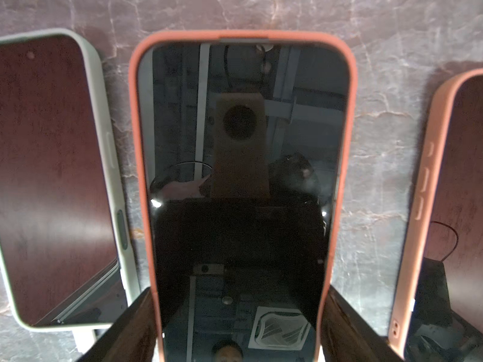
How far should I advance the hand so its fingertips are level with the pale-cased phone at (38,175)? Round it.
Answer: I'd say 0.04 metres.
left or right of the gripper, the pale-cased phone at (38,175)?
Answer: Confirmed: left.
